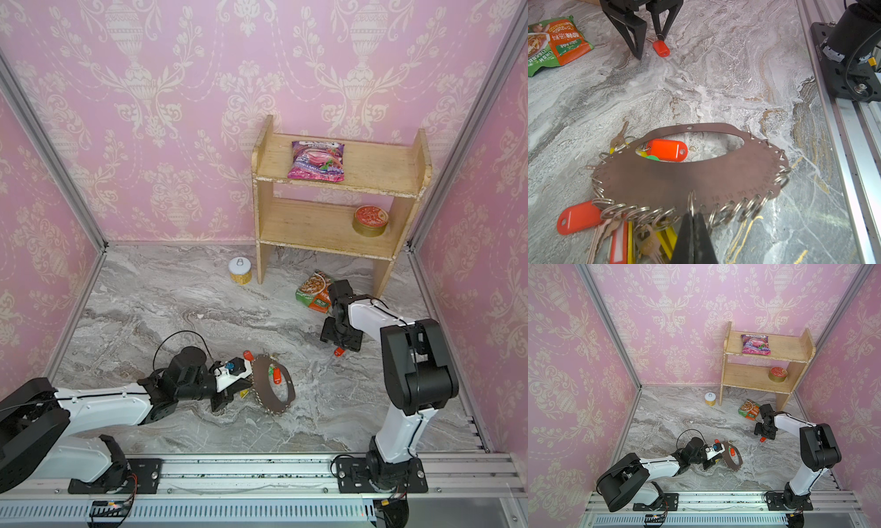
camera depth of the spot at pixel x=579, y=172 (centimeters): 17
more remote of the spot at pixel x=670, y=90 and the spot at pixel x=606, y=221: spot at pixel x=670, y=90
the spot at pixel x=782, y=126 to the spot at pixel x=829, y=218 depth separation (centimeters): 5
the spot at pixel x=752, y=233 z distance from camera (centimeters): 15
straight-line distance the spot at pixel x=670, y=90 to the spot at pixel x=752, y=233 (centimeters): 20
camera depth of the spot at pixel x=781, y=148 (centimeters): 20
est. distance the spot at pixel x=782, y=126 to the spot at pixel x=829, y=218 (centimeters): 10
